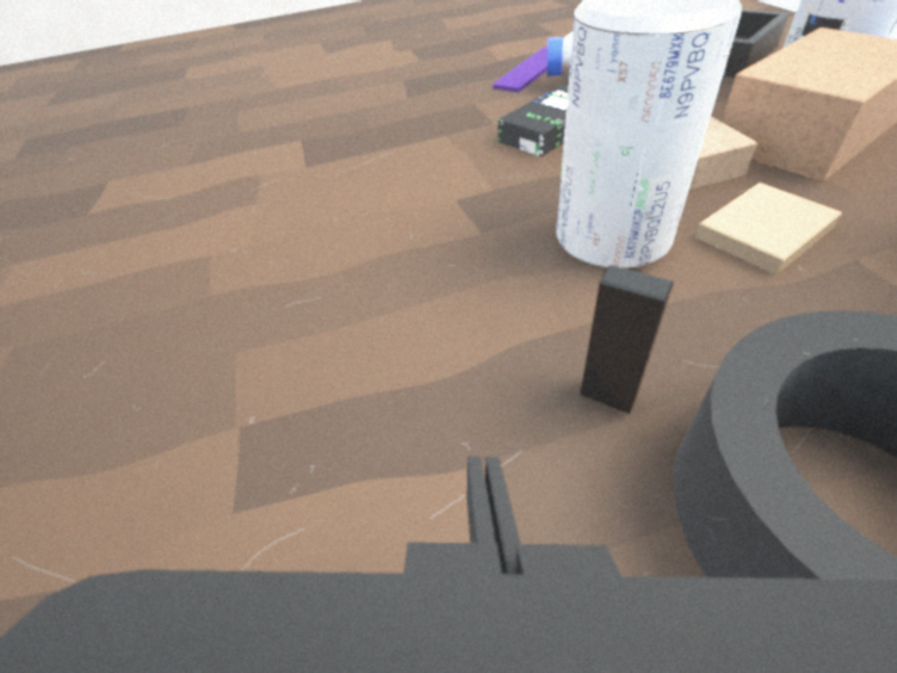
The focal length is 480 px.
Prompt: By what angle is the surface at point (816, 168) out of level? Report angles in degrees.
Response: 90°.

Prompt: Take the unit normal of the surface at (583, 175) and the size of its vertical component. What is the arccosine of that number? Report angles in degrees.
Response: 90°.

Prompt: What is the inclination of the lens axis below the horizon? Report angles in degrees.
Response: 47°.

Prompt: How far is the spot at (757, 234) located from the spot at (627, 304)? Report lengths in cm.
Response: 15 cm.

